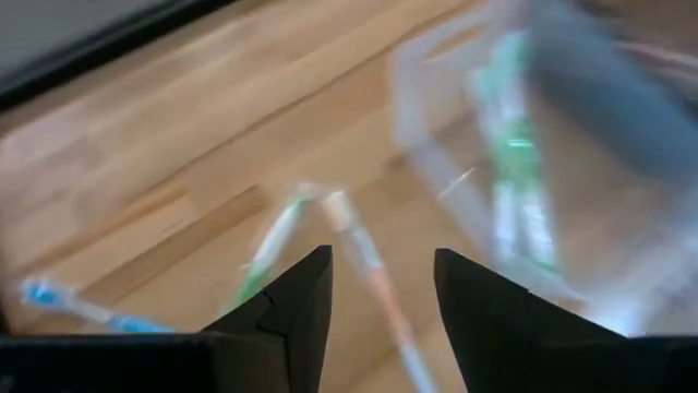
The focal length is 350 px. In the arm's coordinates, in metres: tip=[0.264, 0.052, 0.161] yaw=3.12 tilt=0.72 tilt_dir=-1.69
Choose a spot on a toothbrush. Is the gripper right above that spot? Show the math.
Toothbrush: at (47, 296)
Where the gripper would land: (348, 305)
Offset right in the image: about -0.217 m
Offset up in the image: about 0.005 m
Image right, in the arm's axes = (cos(yaw), sin(yaw)) = (cos(3.12), sin(3.12)) = (-1.000, 0.022)
Image up, in the arm's axes = (-sin(yaw), cos(yaw)) = (-0.022, -1.000)
Move = offset right * image right + offset up * image up = -0.217 * (-1.000, 0.022) + 0.005 * (-0.022, -1.000) = (0.217, -0.010) m
Goal = tip + move = (0.264, 0.052) + (0.217, -0.010) = (0.481, 0.042) m
Length of the move = sqrt(0.217^2 + (-0.010)^2) = 0.217 m
Lined up (within 0.02 m)? 0.217 >= 0.02, so no
